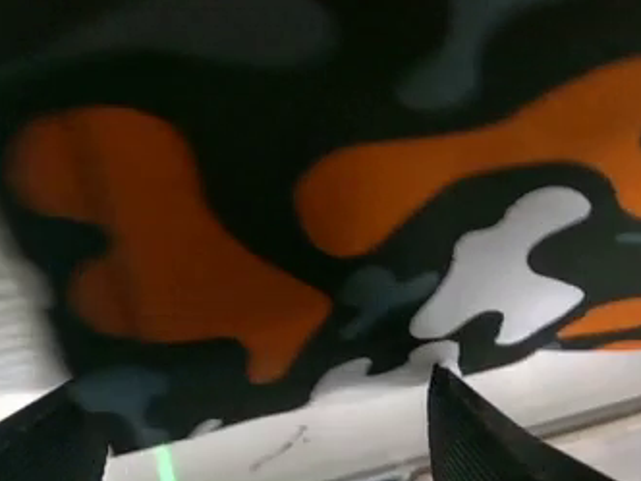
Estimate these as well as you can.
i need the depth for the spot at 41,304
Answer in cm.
Roughly 11.1 centimetres from the viewpoint.
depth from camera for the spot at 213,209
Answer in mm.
About 100 millimetres from the camera.
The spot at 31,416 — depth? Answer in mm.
Around 109 millimetres.
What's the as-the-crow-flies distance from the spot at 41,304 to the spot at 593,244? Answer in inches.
Around 3.7 inches.
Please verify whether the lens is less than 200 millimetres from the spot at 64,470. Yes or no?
yes
